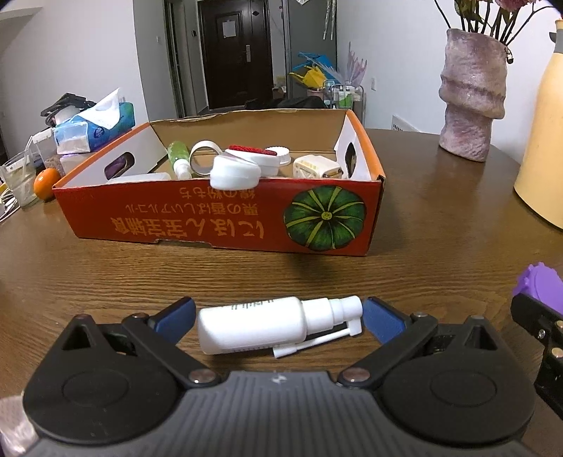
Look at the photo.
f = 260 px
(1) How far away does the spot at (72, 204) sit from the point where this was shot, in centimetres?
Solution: About 21.1 cm.
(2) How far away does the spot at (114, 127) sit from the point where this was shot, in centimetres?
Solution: About 35.3 cm.
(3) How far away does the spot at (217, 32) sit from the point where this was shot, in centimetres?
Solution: About 333.1 cm.
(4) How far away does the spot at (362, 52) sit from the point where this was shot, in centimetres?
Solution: About 155.5 cm.
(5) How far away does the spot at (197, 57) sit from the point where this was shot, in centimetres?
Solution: About 348.4 cm.
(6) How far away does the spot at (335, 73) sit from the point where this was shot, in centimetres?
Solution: About 185.7 cm.
